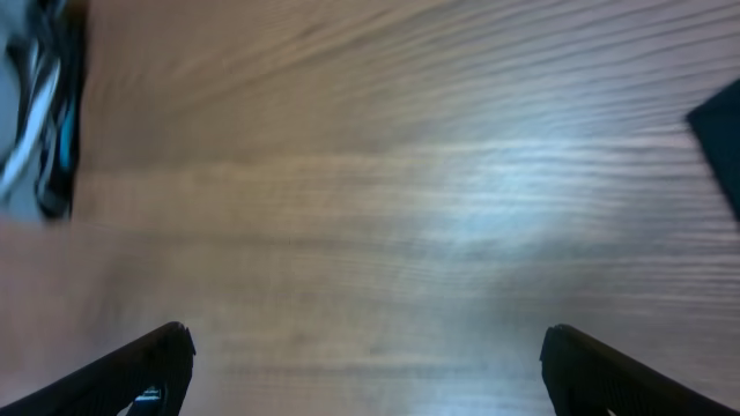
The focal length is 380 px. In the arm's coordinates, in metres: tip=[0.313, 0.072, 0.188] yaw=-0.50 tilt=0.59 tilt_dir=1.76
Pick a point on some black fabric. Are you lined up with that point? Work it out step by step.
Black fabric: pixel (715, 117)
Spot straight below the gripper: (474, 258)
Error right in the picture ≈ 0.140 m
Error up in the picture ≈ 0.092 m
Picture right, in the arm's axes = (cos(yaw), sin(yaw)) = (cos(-0.50), sin(-0.50)) = (0.878, -0.479)
Picture up, in the arm's axes = (-sin(yaw), cos(yaw)) = (0.479, 0.878)
Move = error right × picture right + error up × picture up = 0.140 × (0.878, -0.479) + 0.092 × (0.479, 0.878) = (0.167, 0.014) m
New position = tip + move = (0.313, 0.072) + (0.167, 0.014) = (0.480, 0.086) m
Length of the move = √(0.167² + 0.014²) = 0.168 m
Lined up (within 0.02 m)? 0.168 ≥ 0.02, so no
